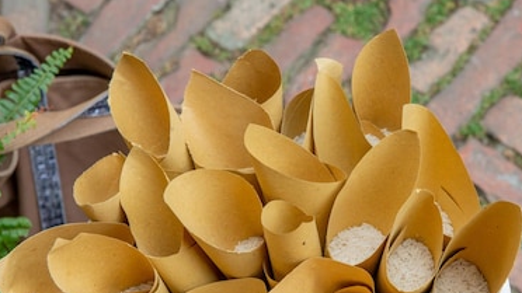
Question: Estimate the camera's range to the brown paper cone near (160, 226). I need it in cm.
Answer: About 117.3 cm.

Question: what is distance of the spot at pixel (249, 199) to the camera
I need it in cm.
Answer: Estimated at 116.1 cm.

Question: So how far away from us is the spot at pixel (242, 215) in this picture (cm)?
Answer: That's 116.9 cm.

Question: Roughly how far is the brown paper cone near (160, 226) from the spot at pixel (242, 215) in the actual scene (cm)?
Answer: Approximately 6.3 cm.

